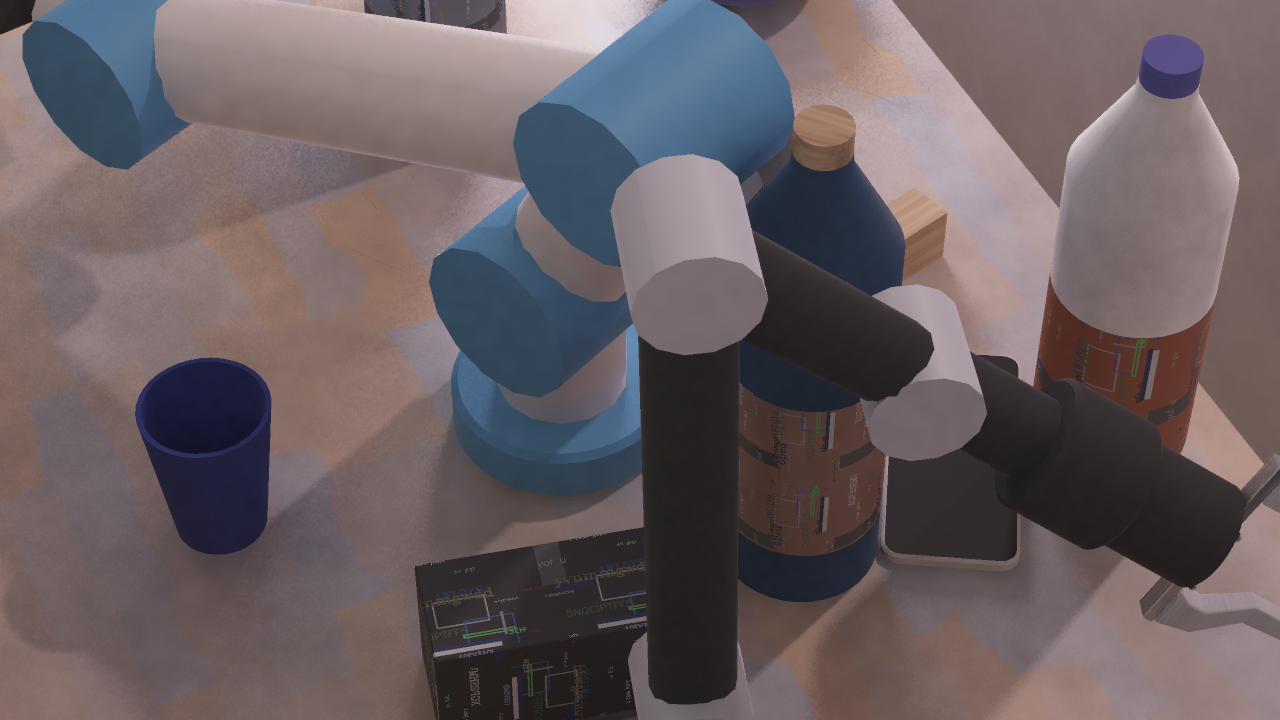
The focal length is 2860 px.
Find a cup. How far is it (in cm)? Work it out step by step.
Location: (208, 421)
Edge pixels: (198, 550), (205, 358)
Size in the image = sqrt((205 - 198)**2 + (550 - 358)**2) = 192 px
Physical size ~ 10.9 cm
Depth = focal length * physical size / size in the image = 2860 * 10.9 / 192 = 162.4 cm
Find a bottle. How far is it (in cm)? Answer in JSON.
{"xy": [797, 413], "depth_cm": 145.7}
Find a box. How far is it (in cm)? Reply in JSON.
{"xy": [535, 630], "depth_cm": 145.7}
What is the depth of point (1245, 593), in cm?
141.2
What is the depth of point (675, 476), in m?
1.245
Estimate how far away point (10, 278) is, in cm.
173.9
